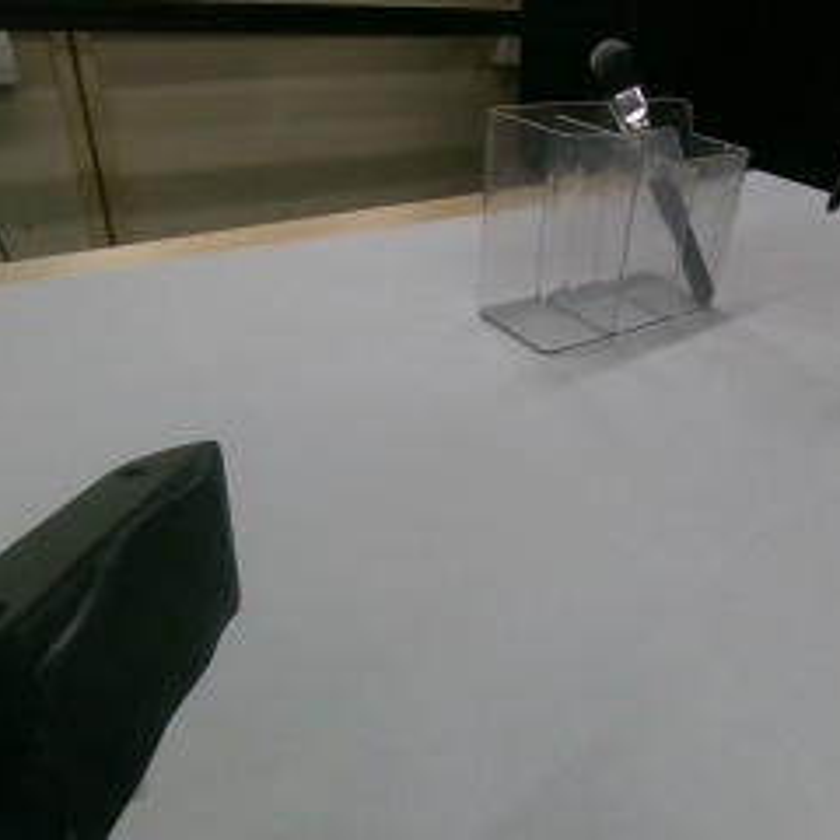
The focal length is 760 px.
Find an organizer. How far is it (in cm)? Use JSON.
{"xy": [610, 201], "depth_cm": 33.2}
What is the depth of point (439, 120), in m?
1.691
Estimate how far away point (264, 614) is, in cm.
21.1
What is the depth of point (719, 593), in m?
0.233
